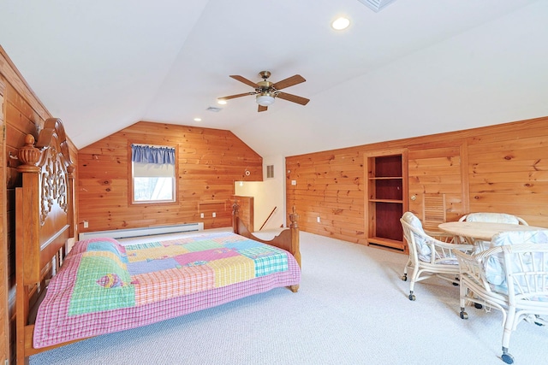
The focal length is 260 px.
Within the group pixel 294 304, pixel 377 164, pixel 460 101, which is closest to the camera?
pixel 294 304

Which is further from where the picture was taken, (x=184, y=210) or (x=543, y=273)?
(x=184, y=210)

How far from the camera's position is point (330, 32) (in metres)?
2.53

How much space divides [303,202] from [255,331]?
15.2 feet

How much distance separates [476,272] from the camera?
2.14m

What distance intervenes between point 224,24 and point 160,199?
4.93 m

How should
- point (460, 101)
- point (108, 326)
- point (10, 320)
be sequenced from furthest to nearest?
point (460, 101) > point (108, 326) > point (10, 320)

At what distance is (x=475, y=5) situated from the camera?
7.19ft

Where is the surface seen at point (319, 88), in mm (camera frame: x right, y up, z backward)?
(730, 1501, -4129)

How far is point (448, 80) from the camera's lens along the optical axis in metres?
3.20

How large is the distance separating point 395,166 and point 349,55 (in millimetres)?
2871

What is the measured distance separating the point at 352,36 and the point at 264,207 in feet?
18.4

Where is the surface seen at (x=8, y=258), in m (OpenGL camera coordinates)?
(-1.61, -0.46, -1.57)

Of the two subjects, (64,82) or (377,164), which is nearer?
(64,82)

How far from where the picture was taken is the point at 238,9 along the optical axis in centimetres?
221

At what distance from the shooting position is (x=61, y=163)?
2564 mm

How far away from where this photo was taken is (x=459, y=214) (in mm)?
3922

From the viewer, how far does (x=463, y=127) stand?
384 centimetres

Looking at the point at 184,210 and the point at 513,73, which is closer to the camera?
the point at 513,73

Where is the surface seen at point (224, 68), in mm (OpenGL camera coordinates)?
(-634, 1466, -3336)

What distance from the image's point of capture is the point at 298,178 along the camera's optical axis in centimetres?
680

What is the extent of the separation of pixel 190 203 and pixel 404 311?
5359 millimetres

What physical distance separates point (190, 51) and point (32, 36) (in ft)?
5.68
